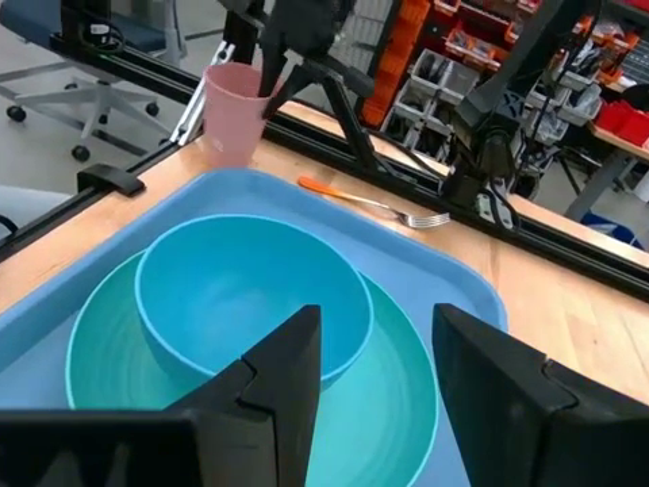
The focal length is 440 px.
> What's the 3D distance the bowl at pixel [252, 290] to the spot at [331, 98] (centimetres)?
It comes to 34.8cm.
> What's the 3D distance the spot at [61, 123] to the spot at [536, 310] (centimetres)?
It comes to 218.0cm.
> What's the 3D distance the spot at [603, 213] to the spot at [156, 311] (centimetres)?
It comes to 350.5cm.
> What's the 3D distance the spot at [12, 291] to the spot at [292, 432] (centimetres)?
It comes to 33.4cm.
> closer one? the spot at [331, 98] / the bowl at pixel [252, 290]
The bowl at pixel [252, 290], it seems.
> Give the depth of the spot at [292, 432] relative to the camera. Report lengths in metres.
0.069m, roughly.
